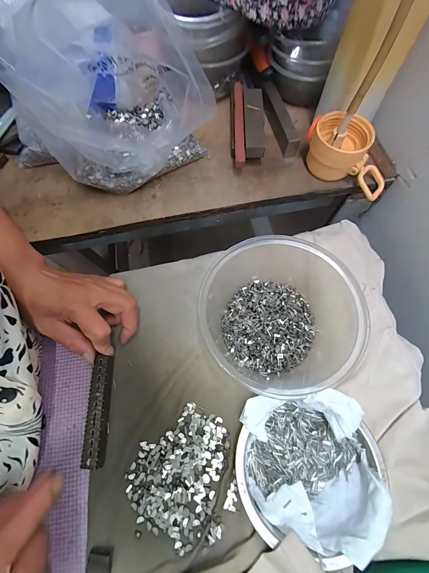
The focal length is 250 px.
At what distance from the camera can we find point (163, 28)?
28.5 cm

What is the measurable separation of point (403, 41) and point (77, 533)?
510 millimetres

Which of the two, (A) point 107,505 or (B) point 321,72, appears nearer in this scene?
(A) point 107,505

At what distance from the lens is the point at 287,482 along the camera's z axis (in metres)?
0.220

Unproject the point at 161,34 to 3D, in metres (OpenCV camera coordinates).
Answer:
(-0.062, -0.296, 0.291)

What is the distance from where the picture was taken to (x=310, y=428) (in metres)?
0.239

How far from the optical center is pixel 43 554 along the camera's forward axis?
155 mm

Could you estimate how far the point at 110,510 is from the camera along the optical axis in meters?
0.217

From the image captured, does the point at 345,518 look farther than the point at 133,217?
No

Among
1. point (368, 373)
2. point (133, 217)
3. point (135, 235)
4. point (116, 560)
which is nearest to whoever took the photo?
point (116, 560)

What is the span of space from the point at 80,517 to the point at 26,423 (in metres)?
0.096

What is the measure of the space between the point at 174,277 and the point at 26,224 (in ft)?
0.621

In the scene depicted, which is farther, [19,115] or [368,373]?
[19,115]

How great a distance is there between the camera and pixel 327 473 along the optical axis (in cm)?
22.5

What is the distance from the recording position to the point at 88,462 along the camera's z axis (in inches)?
8.69

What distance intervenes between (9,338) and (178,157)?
0.869ft

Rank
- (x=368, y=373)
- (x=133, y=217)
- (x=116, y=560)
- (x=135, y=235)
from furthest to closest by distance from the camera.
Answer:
(x=135, y=235), (x=133, y=217), (x=368, y=373), (x=116, y=560)

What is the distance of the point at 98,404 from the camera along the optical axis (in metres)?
0.238

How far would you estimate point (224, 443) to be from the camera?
0.232 meters

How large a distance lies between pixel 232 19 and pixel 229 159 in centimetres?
13.3

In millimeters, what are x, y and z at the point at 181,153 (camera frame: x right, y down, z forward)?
(-42, -169, 314)

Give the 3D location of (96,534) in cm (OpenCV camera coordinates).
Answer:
(-10.1, 21.1, 21.0)

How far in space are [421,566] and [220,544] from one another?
0.158 m
